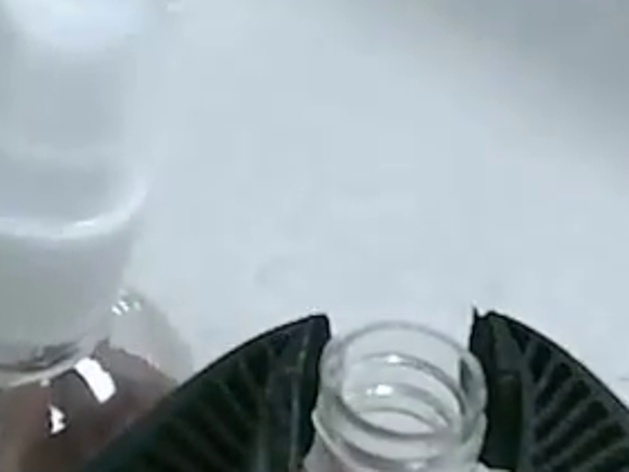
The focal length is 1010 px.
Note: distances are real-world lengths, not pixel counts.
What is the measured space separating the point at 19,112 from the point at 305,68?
0.721ft

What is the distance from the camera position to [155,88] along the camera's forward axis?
310mm

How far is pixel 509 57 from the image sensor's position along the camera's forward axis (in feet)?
1.090

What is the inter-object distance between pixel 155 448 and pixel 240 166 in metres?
0.185

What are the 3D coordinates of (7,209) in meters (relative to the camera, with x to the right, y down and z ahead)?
(-0.034, -0.003, 0.118)

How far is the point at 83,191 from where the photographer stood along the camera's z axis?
0.117m

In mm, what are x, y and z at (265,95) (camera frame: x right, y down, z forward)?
(-15, -43, 313)

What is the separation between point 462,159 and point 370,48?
0.199 ft

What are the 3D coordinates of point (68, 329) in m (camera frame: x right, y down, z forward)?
(-0.032, 0.012, 0.136)

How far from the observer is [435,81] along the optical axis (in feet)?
1.055

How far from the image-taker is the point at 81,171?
0.378 feet

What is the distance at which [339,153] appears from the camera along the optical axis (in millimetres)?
295

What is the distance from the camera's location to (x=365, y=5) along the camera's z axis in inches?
13.79

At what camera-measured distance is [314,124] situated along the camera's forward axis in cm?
30.4

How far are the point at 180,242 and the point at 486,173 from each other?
0.090 metres

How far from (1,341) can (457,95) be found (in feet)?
0.690

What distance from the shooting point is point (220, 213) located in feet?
0.905
